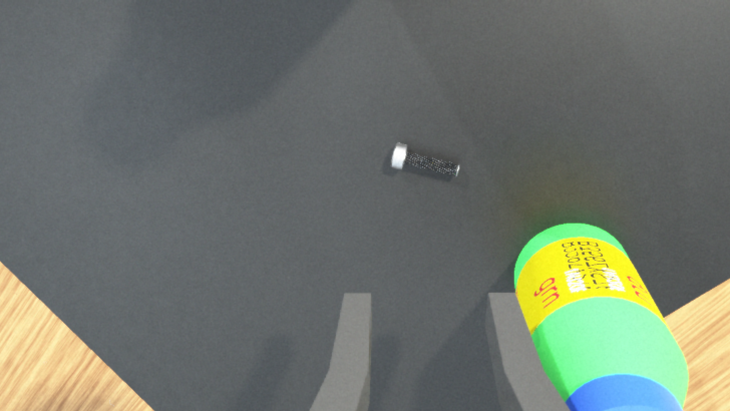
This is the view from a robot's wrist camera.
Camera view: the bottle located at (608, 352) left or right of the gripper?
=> right
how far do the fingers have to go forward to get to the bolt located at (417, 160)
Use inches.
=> 3.0in
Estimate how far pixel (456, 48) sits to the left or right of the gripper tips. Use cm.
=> 1.2cm to the right
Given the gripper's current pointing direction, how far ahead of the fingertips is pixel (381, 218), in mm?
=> 77mm
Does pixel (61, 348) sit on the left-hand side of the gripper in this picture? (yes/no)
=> yes
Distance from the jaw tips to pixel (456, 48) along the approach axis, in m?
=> 0.089m
